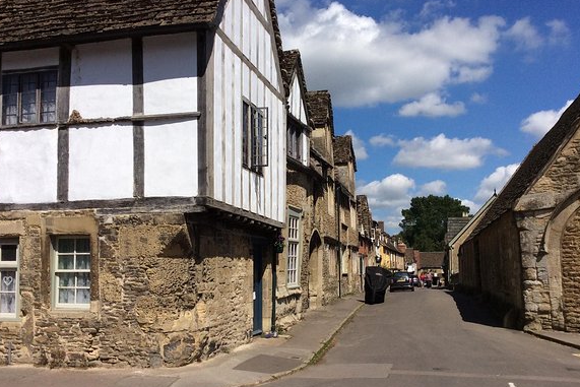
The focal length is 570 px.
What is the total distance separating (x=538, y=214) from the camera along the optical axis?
16351 millimetres

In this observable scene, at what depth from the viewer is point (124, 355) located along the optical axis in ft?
34.1

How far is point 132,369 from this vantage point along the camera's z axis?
10245 millimetres

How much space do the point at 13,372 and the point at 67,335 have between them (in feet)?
3.47

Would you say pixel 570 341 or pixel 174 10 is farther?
pixel 570 341

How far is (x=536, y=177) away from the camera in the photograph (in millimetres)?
16433

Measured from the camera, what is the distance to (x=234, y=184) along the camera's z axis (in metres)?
11.8

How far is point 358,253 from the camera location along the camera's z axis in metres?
40.9

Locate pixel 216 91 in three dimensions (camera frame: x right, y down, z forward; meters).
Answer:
(-1.40, -1.95, 11.06)

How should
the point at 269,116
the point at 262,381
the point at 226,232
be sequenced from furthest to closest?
the point at 269,116 > the point at 226,232 > the point at 262,381

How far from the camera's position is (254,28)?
13564 millimetres

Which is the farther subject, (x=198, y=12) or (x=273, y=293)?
(x=273, y=293)

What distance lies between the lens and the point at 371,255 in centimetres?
5467

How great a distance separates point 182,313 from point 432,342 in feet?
23.5

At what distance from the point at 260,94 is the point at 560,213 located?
9.21 metres

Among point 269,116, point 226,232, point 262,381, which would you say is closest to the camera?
point 262,381

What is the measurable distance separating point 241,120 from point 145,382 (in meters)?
5.65

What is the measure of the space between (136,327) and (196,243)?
1.84 meters

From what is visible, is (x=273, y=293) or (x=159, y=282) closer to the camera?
(x=159, y=282)

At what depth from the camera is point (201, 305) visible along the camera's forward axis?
35.5 feet

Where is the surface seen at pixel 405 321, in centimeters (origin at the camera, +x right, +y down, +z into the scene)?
(404, 446, 1975)

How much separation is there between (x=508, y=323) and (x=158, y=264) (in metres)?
12.0

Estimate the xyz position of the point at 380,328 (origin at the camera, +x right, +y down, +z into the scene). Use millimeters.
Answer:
(2847, 4255, 17860)
